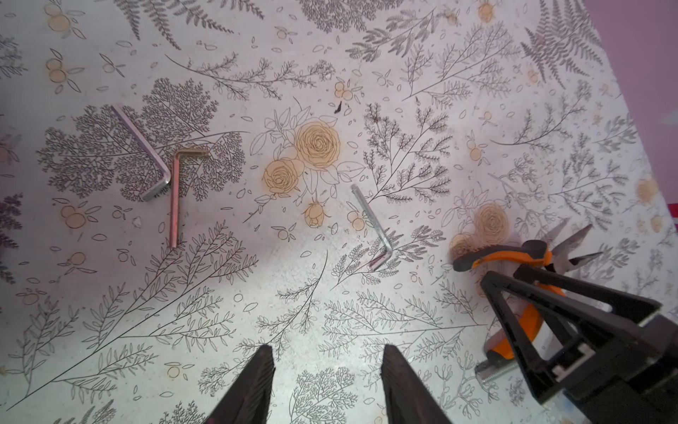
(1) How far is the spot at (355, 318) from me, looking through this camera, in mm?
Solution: The distance between the lens and the spot at (355, 318) is 197 mm.
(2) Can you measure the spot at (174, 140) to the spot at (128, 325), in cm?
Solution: The direct distance between the spot at (174, 140) and the spot at (128, 325) works out to 12.7 cm.
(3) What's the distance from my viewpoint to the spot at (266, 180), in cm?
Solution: The spot at (266, 180) lies at roughly 19.1 cm from the camera.
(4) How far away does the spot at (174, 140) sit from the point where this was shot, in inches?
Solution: In camera coordinates, the spot at (174, 140) has a depth of 7.0 in.
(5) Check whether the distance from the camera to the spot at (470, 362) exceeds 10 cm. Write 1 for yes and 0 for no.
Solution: 1
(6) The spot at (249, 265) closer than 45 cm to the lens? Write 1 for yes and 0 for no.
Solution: 1
